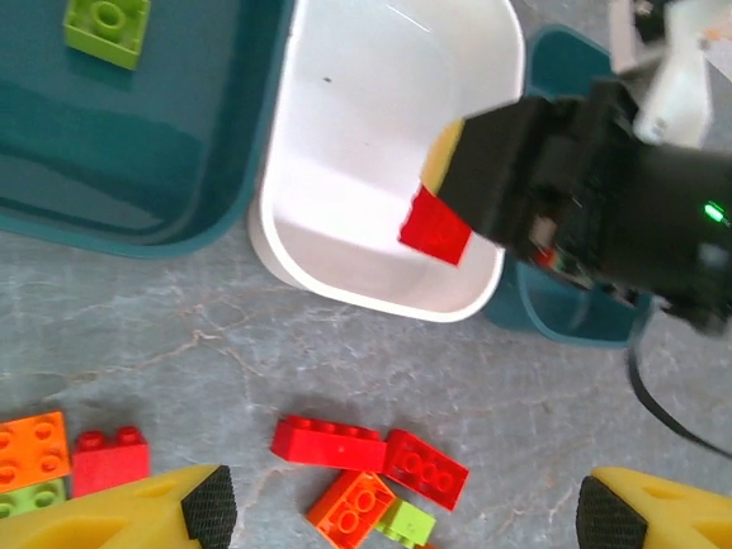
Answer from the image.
Query: In the camera view, which horizontal direction from the gripper is the orange brick @ column 32, row 443 in? Answer in JSON.
Result: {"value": "left"}
Query: Is my hand over to the right of the white tray @ column 382, row 72? Answer in JSON.
Result: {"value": true}
Query: For the white tray @ column 382, row 72, the stationary target, which direction must the small lime green square brick @ column 103, row 28 be moved horizontally in the image? Answer in JSON.
Result: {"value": "right"}
